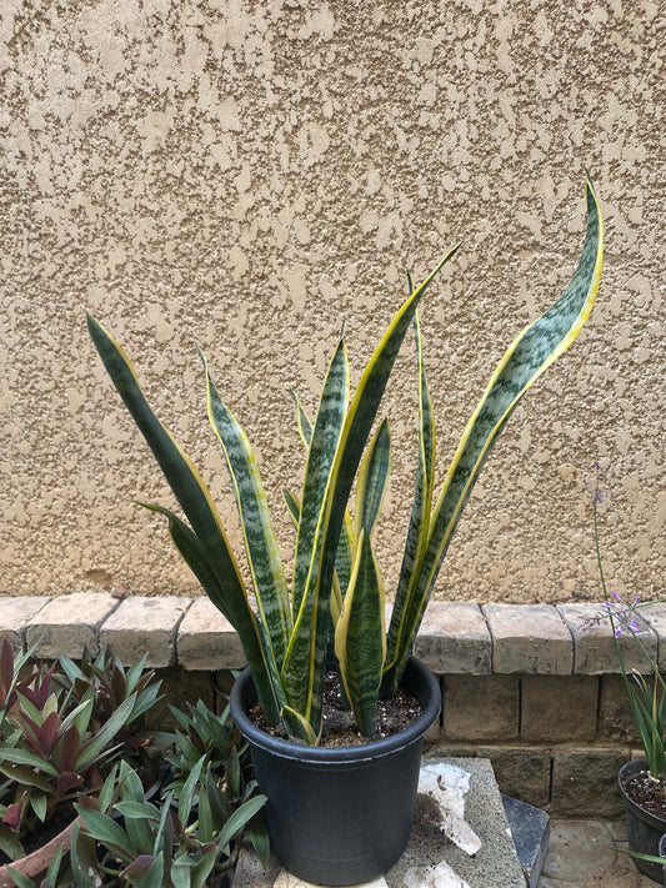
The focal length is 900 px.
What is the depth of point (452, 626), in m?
1.409
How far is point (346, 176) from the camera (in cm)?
141.3
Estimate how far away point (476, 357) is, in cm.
144.5
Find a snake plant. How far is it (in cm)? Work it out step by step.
Pixel: (328, 516)
Endpoints: (243, 641), (592, 191)
Span in pixels = √((592 − 243)² + (641 − 191)²) = 569 px
Real span ≈ 67.1 cm
Depth = focal length × real span / span in pixels = 900 × 67.1 / 569 = 106.1 cm
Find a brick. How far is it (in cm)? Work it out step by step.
Pixel: (605, 643)
Endpoints: (557, 608), (655, 657)
Span in pixels = √((655 − 557)² + (657 − 608)²) = 110 px
Real span ≈ 16.7 cm
Depth = focal length × real span / span in pixels = 900 × 16.7 / 110 = 136.6 cm
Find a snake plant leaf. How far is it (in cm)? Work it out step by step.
Pixel: (496, 415)
Endpoints: (387, 655), (594, 190)
Span in pixels = √((594 − 387)² + (655 − 190)²) = 509 px
Real span ≈ 59.3 cm
Depth = focal length × real span / span in pixels = 900 × 59.3 / 509 = 104.9 cm
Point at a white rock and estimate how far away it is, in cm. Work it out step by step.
Pixel: (450, 802)
Endpoints: (435, 762), (470, 854)
Span in pixels = √((470 − 435)² + (854 − 762)²) = 98 px
Real span ≈ 14.3 cm
Depth = focal length × real span / span in pixels = 900 × 14.3 / 98 = 131.3 cm
